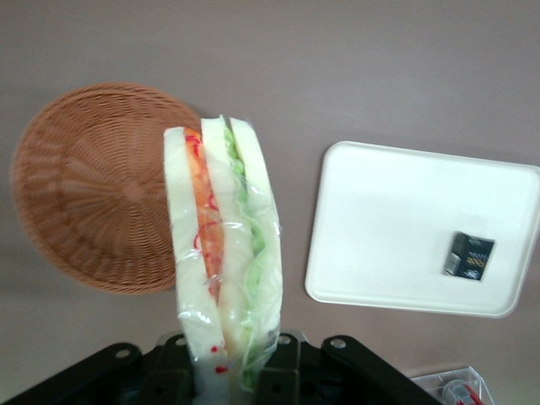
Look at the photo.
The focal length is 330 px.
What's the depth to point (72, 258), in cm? 47.2 centimetres.
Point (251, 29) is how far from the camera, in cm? 46.5 centimetres.
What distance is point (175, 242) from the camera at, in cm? 11.0 centimetres.
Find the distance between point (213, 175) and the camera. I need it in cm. 12.2 centimetres.
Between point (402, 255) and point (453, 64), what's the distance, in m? 0.307 metres.
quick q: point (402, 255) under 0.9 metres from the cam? Yes.
